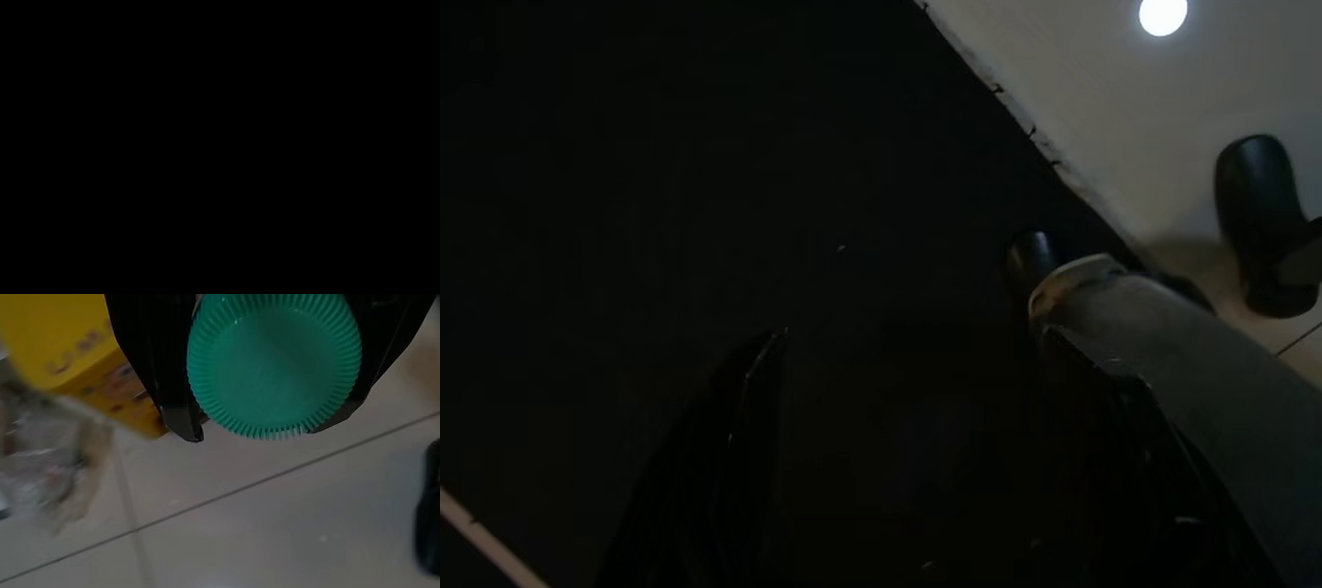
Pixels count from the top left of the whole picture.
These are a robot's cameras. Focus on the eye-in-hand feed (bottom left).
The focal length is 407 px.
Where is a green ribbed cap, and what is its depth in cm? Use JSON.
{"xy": [273, 346], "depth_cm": 6.6}
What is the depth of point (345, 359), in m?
0.067
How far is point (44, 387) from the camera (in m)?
0.411
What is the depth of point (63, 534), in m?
0.662
